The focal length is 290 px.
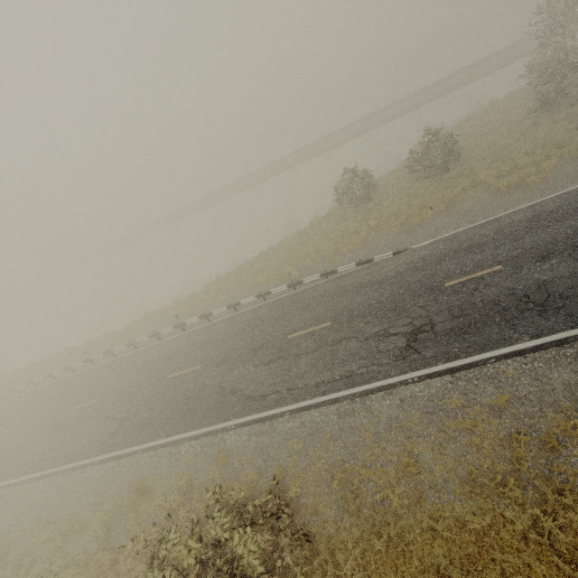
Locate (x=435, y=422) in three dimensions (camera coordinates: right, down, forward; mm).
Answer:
(4523, 4105, 8906)

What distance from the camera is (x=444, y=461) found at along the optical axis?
8086 millimetres

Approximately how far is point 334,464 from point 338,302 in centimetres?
731

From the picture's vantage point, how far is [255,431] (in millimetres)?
11398

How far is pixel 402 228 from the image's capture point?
1733 centimetres

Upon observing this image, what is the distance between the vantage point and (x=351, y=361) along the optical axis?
456 inches

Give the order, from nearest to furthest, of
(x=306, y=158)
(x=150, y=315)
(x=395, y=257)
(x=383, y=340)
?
1. (x=383, y=340)
2. (x=395, y=257)
3. (x=150, y=315)
4. (x=306, y=158)

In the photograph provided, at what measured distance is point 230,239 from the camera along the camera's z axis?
30.2 meters

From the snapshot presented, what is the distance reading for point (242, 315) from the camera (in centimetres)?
1748

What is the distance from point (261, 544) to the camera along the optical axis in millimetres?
6551

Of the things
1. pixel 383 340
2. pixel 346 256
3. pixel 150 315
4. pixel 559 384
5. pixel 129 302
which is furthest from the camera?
pixel 129 302

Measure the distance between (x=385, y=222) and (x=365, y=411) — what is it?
1247 cm

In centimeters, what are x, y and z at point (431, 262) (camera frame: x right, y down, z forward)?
(679, -127, 1379)

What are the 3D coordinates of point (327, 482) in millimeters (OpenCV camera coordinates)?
(1191, 6012, 8969)

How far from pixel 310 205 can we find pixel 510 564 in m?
25.6

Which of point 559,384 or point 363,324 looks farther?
point 363,324

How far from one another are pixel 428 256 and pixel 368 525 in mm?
11220

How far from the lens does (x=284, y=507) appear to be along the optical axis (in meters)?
8.32

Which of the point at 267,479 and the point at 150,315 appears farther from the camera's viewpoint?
the point at 150,315
